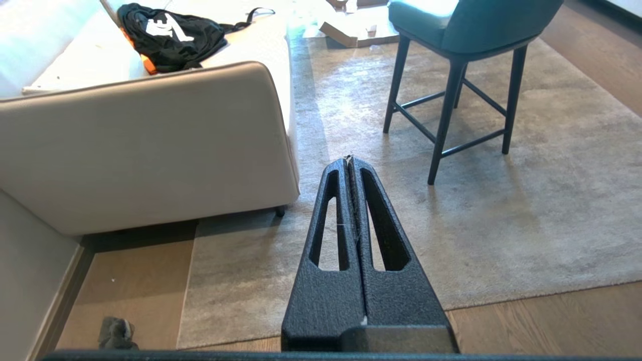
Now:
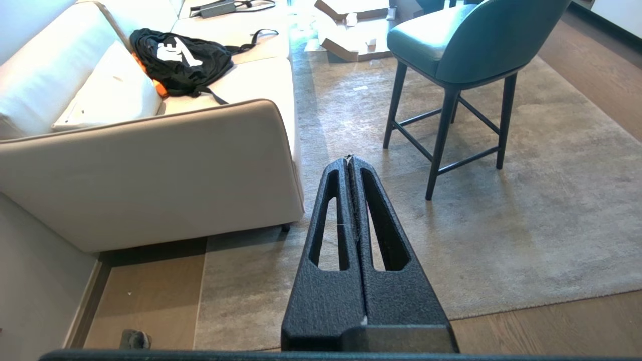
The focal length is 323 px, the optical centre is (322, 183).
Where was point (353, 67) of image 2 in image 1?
[352, 53]
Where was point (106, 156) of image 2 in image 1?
[81, 123]
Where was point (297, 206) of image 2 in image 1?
[291, 187]
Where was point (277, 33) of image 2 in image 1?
[273, 12]
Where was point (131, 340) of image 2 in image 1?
[111, 327]
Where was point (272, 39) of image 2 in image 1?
[268, 18]
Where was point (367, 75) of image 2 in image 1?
[367, 60]
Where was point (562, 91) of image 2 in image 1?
[569, 76]
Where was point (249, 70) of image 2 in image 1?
[243, 48]
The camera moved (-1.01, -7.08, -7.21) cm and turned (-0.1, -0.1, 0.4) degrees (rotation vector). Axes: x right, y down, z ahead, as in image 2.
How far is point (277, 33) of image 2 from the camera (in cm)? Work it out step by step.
Same point in image 1: (273, 12)
Lens distortion: small
Without the rotation = (273, 12) rotated by (0.1, 0.1, -0.4) degrees = (272, 12)
Disparity in y = 12 - 33 = -21 px
Pixels from centre = 12 - 183 = -171 px
Depth = (focal length * move down - pixels from centre * move ahead) / disparity = (323 * (-7.08) - (-171) * (-7.21)) / (-21) = (-2286.84 - 1232.91) / (-21) = -3519.75 / (-21) = 167.6 cm
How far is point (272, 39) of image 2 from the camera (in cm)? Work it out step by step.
Same point in image 1: (268, 18)
Lens distortion: small
Without the rotation = (268, 18) rotated by (0.1, 0.1, -0.4) degrees = (267, 18)
Disparity in y = 18 - 39 = -21 px
Pixels from centre = 18 - 183 = -165 px
Depth = (focal length * move down - pixels from centre * move ahead) / disparity = (323 * (-7.08) - (-165) * (-7.21)) / (-21) = (-2286.84 - 1189.65) / (-21) = -3476.49 / (-21) = 165.5 cm
